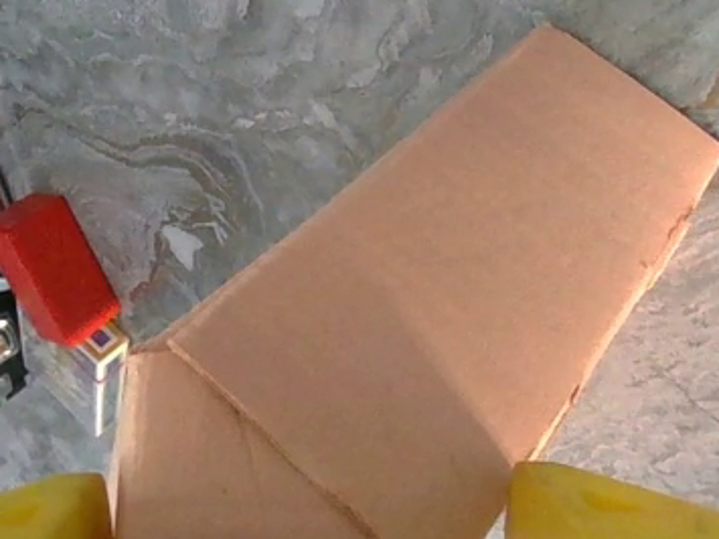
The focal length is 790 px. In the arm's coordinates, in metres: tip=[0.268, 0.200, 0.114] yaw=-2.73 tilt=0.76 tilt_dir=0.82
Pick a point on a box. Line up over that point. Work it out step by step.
Box: at (422, 309)
Going straight down, the gripper lands at: (311, 507)
Gap right in the image ≈ -0.004 m
Gap up in the image ≈ 0.009 m
Image right, in the arm's axes = (cos(yaw), sin(yaw)) = (cos(-2.73), sin(-2.73)) = (-0.916, -0.400)
Image up, in the arm's axes = (-sin(yaw), cos(yaw)) = (0.400, -0.916)
Move = gap right · image right + gap up · image up = -0.004 · (-0.916, -0.400) + 0.009 · (0.400, -0.916) = (0.007, -0.007) m
Target = tip + move = (0.268, 0.200) + (0.007, -0.007) = (0.275, 0.193) m
Distance to move = √(0.007² + (-0.007)²) = 0.010 m
Lined up before moving (within 0.02 m)? 0.010 < 0.02, so yes
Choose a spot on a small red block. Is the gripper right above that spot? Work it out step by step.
Small red block: at (47, 268)
Going straight down, the gripper lands at: (311, 507)
Gap right in the image ≈ -0.202 m
Gap up in the image ≈ -0.145 m (measured parallel to the ground, though from here the point appears above the landing spot)
Image right, in the arm's axes = (cos(yaw), sin(yaw)) = (cos(-2.73), sin(-2.73)) = (-0.916, -0.400)
Image up, in the arm's axes = (-sin(yaw), cos(yaw)) = (0.400, -0.916)
Move = gap right · image right + gap up · image up = -0.202 · (-0.916, -0.400) + (-0.145) · (0.400, -0.916) = (0.127, 0.214) m
Target = tip + move = (0.268, 0.200) + (0.127, 0.214) = (0.395, 0.414) m
Distance to move = √(0.127² + 0.214²) = 0.249 m
Lined up (within 0.02 m)? 0.249 ≥ 0.02, so no
